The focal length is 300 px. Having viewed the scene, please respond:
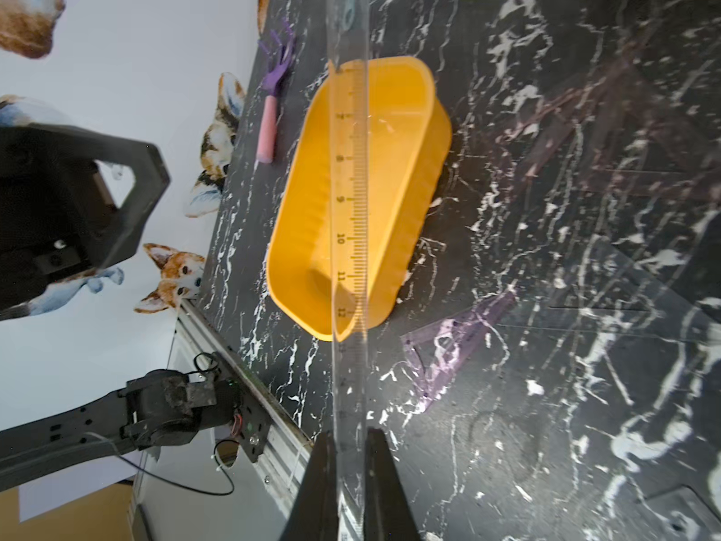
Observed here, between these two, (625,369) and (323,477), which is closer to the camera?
(323,477)

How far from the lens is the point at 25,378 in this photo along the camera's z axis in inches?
21.27

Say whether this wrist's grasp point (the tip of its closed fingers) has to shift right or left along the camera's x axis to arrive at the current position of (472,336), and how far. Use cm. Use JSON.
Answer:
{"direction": "right", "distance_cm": 9.9}

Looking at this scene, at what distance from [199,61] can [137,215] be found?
619 millimetres

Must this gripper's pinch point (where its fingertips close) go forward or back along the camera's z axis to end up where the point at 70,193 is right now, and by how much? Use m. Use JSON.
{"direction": "forward", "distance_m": 0.057}

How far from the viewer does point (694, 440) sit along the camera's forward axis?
0.179 metres

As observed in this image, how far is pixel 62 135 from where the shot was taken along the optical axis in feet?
0.481

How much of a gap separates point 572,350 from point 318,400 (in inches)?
10.95

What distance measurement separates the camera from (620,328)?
0.206m

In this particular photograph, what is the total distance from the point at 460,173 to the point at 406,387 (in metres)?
0.201

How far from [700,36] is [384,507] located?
0.310 metres

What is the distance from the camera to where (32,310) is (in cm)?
52.4

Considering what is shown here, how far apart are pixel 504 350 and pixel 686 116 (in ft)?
0.599

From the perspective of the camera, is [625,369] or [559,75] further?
[559,75]

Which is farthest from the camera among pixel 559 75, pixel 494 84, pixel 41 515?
pixel 41 515

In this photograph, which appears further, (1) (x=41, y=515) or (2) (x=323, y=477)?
(1) (x=41, y=515)

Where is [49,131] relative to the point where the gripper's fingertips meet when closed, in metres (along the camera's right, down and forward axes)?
(-0.153, -0.117, 0.052)

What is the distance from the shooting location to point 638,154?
0.695ft

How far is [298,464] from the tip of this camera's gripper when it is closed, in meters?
0.354

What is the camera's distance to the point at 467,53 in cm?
30.5

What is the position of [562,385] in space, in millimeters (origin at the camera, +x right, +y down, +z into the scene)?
(145, 77, 222)

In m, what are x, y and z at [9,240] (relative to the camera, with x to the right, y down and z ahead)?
(-0.162, -0.013, 0.133)

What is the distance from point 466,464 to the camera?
0.257 metres

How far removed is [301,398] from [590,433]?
0.308 meters

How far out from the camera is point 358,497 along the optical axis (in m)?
0.079

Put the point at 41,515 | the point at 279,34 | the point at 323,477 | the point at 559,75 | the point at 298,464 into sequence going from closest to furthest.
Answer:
the point at 323,477 → the point at 559,75 → the point at 298,464 → the point at 279,34 → the point at 41,515

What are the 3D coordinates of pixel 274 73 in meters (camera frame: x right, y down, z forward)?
(-0.151, -0.320, 0.527)
